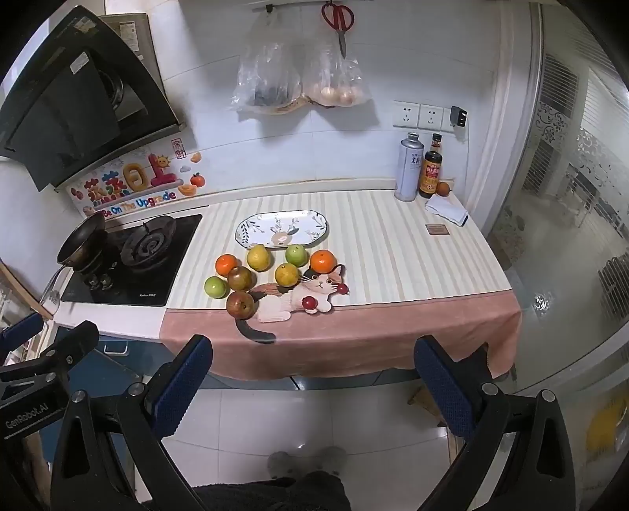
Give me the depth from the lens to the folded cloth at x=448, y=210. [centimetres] 73 centimetres
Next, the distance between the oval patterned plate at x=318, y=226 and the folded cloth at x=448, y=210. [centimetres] 46 centimetres
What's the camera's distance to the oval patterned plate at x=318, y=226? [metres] 0.72 metres
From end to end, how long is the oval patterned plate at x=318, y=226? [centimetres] 28 centimetres
